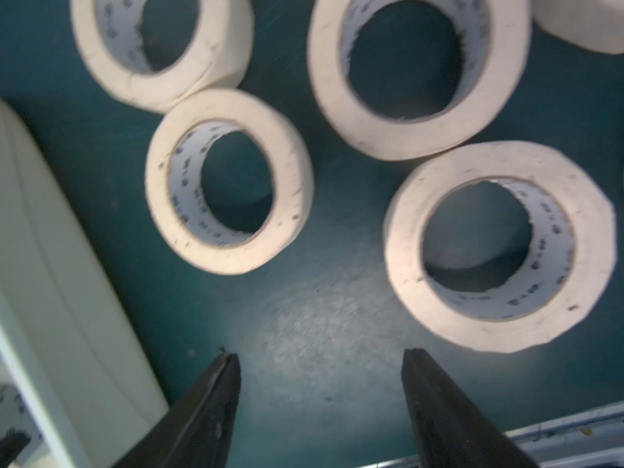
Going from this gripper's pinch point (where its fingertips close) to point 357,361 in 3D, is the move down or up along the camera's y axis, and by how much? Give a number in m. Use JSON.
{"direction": "down", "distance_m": 0.049}

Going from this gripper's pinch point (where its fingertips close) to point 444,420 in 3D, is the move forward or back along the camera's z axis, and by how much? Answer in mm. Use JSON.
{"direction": "back", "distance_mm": 27}

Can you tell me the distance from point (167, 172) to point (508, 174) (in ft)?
0.706

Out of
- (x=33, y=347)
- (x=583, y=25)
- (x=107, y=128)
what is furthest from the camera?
(x=107, y=128)

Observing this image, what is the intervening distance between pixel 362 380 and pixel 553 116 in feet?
0.731

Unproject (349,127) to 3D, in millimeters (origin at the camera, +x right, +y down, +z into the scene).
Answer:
(22, -59, 153)

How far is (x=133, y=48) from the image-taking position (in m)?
0.197

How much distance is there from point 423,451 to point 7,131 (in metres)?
0.343

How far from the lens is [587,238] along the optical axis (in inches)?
5.56

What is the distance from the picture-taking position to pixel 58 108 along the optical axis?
0.231 meters

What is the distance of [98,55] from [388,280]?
258mm

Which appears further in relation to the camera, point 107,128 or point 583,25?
point 107,128

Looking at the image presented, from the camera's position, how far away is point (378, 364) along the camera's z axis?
0.215 m

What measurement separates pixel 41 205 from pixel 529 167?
0.347 m

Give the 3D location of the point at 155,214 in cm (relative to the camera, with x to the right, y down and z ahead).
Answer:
(-11.4, -1.3, 19.0)

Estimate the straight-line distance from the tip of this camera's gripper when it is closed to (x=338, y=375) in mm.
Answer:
143

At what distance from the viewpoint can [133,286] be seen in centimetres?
24.7

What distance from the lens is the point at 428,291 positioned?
0.160 m

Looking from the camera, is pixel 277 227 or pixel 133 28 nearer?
pixel 277 227

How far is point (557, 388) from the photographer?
0.631 ft

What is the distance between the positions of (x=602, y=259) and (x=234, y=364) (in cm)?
19.3

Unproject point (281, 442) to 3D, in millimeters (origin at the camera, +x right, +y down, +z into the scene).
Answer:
(-27, 177, 244)

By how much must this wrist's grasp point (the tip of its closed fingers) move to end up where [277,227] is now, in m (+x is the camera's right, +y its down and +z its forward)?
(-0.024, -0.053, 0.077)

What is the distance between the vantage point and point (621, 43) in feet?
0.472

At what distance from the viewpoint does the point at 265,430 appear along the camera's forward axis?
245 millimetres

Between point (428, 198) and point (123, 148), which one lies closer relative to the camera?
point (428, 198)

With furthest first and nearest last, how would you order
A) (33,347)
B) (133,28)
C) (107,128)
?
(107,128) → (133,28) → (33,347)
